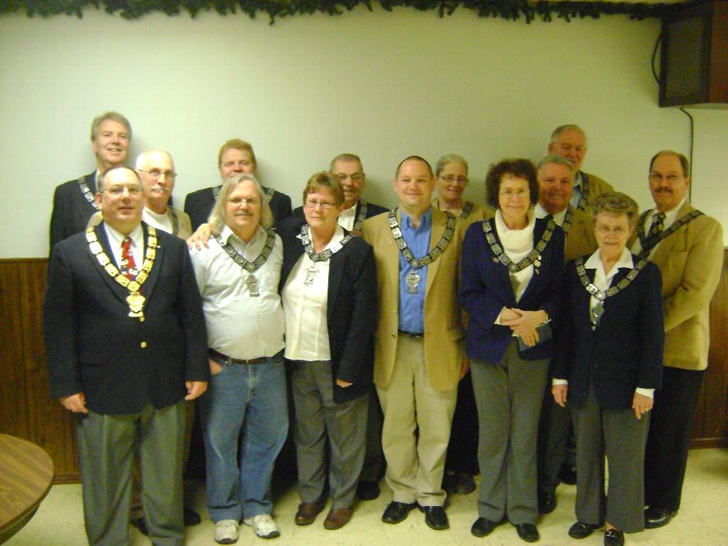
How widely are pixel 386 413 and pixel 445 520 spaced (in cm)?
57

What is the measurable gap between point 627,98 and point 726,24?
2.03 feet

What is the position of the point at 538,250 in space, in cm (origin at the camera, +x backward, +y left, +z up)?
(-271, -74, 10)

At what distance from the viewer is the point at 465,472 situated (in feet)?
11.3

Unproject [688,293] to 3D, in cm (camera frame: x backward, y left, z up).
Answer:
(-288, -146, -9)

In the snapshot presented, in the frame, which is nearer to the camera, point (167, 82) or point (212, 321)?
point (212, 321)

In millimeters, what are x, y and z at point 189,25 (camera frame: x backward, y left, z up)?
(-3393, 923, 1308)

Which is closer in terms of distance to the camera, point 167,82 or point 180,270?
point 180,270

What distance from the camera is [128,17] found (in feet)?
10.9

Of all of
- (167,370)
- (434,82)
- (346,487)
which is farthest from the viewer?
(434,82)

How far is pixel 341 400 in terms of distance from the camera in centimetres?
285

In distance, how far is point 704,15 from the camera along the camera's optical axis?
350cm

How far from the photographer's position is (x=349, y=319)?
281 centimetres

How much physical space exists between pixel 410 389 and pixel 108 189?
1.55m

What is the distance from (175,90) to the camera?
3439mm

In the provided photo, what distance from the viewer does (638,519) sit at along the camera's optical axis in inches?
108

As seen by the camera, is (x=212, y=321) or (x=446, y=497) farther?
(x=446, y=497)

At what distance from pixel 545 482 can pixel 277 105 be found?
2.40 meters

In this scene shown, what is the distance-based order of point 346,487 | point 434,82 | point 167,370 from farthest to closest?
point 434,82 > point 346,487 > point 167,370

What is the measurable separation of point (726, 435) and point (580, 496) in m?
1.65

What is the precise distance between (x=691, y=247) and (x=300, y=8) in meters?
2.31

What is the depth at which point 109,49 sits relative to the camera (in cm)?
336

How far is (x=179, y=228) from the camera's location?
119 inches
